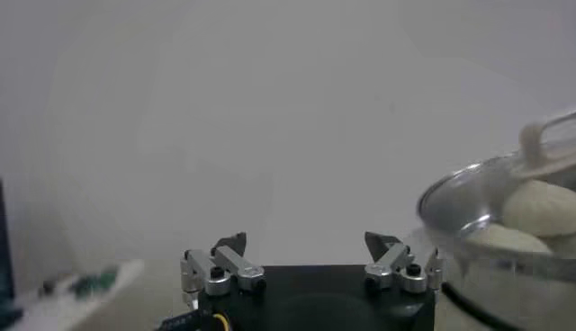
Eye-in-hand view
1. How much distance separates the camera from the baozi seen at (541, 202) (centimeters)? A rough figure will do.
about 32 cm
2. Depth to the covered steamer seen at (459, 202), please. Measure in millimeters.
about 374 mm
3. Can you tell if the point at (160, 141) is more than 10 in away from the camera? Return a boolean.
true
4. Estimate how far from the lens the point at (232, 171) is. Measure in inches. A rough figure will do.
about 25 in
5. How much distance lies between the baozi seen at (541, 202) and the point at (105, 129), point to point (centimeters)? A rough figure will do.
about 75 cm
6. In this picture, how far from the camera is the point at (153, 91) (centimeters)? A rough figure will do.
about 62 cm
